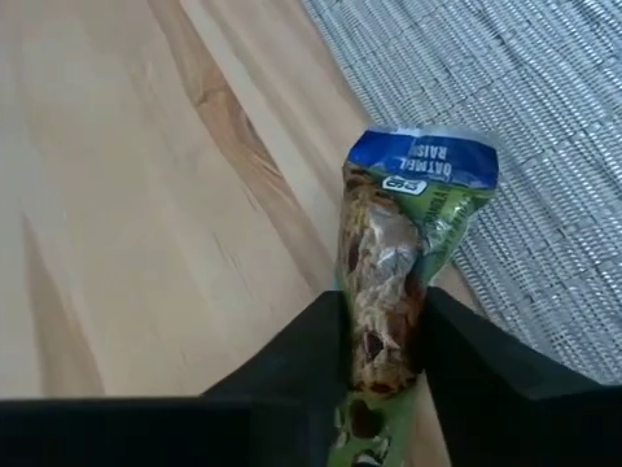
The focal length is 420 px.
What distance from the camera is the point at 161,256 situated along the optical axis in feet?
0.448

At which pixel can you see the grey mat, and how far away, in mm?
(592, 169), 92 mm

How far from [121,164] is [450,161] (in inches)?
4.54

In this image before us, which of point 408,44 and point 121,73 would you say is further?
point 121,73

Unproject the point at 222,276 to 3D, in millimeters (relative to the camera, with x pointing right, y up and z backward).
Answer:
(-25, -13, -124)

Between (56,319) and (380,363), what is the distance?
12.0 cm

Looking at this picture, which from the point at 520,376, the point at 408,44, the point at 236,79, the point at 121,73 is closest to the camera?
the point at 520,376

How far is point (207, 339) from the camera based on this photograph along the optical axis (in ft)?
0.399

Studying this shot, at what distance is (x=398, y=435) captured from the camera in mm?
86

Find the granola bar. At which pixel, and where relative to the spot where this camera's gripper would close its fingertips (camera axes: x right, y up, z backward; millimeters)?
(391,279), offset (-2, 9, 25)

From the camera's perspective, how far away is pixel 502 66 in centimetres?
10.5

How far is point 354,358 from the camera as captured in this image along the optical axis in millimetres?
82

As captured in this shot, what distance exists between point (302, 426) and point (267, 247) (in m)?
0.069

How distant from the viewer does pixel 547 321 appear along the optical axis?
0.091 meters

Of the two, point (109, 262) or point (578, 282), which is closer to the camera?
point (578, 282)

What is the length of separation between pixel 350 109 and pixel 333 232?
0.036 meters

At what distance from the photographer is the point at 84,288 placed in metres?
0.144

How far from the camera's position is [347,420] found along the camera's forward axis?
0.084 metres

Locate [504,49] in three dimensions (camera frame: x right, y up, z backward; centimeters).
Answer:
(5.1, 4.8, -10.5)
